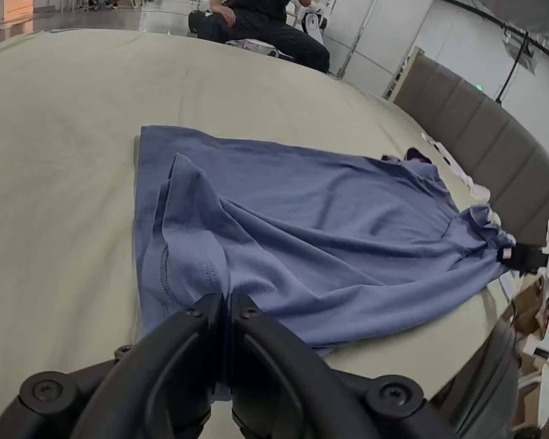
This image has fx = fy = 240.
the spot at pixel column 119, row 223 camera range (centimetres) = 17.8
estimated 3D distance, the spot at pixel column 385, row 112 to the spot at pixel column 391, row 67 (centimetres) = 215.5
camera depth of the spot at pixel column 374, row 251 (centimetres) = 25.9
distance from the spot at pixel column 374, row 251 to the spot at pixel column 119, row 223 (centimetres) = 26.1
